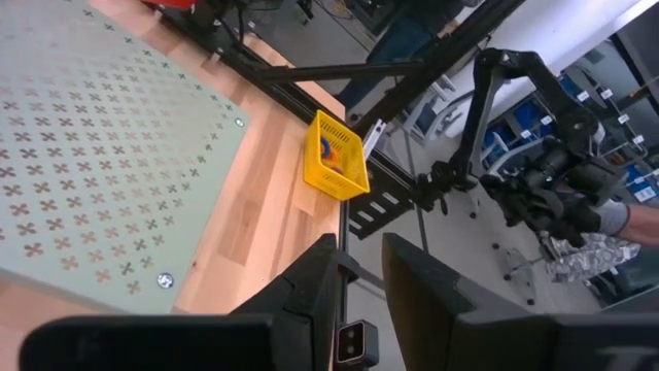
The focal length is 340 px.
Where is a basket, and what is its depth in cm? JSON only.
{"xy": [346, 186], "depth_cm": 57.0}
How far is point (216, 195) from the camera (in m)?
0.253
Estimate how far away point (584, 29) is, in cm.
332.0
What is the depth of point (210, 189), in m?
0.251
